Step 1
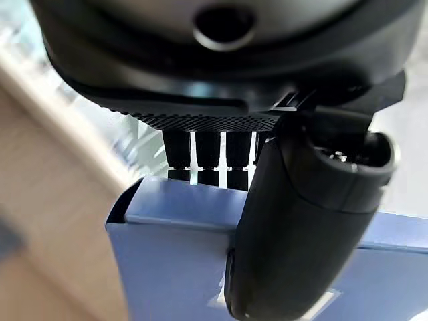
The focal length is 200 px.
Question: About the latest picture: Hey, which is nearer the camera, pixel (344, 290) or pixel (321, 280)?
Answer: pixel (321, 280)

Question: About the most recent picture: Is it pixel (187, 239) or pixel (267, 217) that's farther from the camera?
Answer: pixel (187, 239)

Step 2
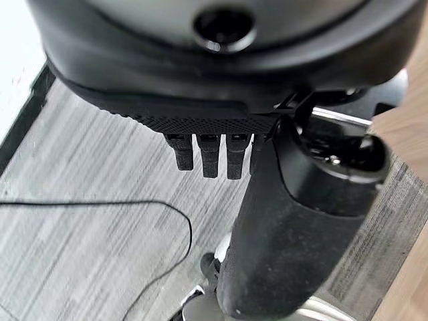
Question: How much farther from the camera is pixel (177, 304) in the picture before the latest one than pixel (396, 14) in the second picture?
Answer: 9.5 cm

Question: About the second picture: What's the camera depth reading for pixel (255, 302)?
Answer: about 7.4 cm

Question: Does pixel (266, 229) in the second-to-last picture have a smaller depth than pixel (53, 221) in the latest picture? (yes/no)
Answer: yes

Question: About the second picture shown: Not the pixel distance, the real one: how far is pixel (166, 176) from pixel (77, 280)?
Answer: about 41.2 cm

